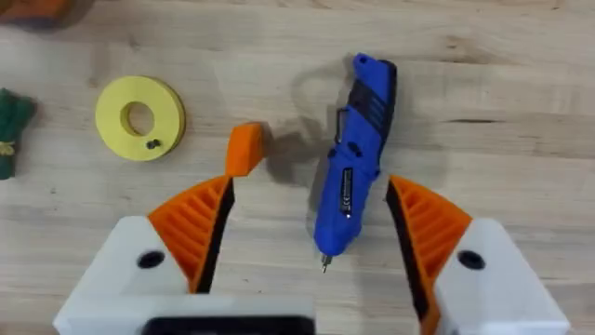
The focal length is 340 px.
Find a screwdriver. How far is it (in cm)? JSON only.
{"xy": [353, 165], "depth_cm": 33.2}
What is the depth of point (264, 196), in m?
0.384
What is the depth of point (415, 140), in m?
0.367
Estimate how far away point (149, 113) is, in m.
0.366
